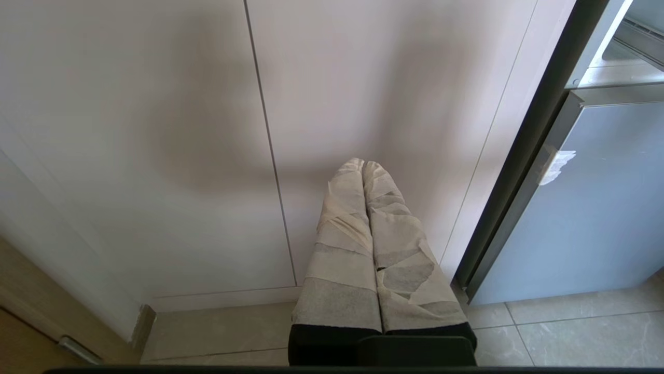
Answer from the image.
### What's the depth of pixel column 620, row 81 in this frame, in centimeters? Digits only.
54.7

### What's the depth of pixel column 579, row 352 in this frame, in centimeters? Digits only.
95.5

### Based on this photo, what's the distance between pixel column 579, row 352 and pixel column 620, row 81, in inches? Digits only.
31.4

